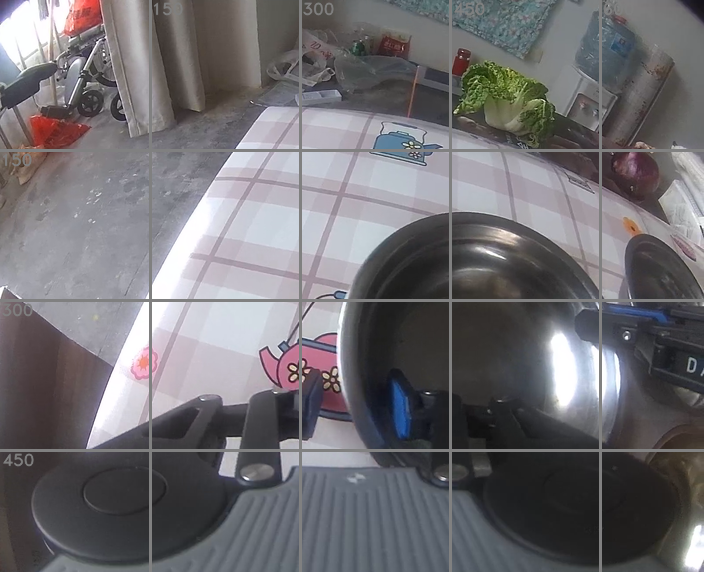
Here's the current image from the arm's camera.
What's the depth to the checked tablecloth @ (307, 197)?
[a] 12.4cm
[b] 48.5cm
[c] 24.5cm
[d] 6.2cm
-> c
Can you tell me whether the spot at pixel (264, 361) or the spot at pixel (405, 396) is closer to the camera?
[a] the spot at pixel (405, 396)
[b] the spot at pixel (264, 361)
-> a
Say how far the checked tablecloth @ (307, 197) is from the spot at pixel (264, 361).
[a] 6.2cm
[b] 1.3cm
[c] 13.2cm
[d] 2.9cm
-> c
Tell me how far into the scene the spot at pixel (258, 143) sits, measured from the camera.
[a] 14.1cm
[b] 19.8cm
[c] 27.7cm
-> c
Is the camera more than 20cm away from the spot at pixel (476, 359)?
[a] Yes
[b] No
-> b
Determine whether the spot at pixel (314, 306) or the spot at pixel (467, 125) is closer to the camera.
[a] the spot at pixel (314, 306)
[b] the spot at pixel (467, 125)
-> a
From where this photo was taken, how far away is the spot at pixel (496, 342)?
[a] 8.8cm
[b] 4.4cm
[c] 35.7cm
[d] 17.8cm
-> d
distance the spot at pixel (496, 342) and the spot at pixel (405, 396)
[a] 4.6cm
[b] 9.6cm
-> b
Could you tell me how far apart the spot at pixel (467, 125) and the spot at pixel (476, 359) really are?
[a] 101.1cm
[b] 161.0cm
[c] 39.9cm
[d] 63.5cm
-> c
